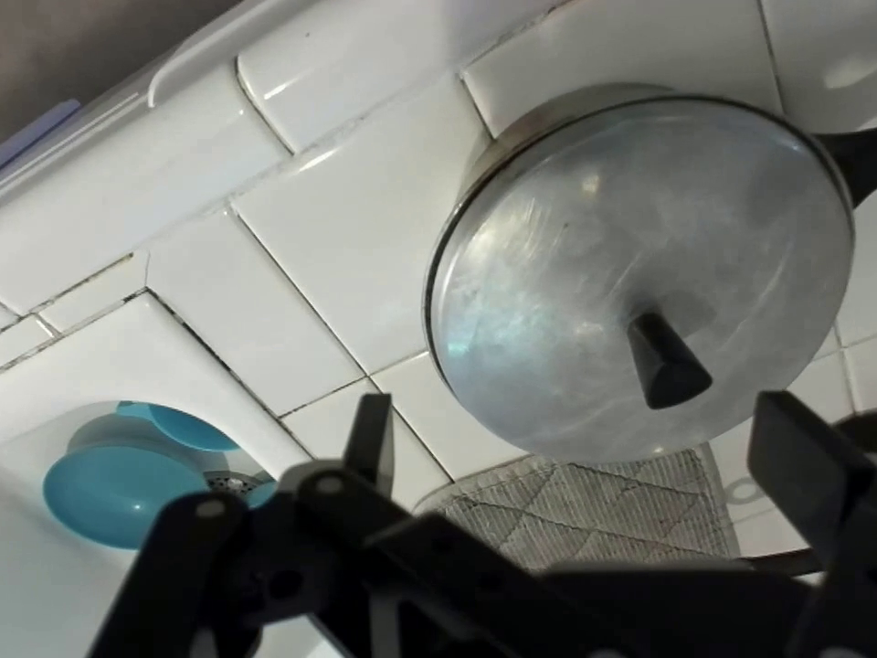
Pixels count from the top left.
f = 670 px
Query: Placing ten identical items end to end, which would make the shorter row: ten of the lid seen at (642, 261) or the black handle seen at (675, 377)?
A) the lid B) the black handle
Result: B)
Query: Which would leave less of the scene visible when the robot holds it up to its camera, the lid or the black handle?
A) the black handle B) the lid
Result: B)
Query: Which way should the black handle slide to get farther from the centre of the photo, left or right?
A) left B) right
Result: B)
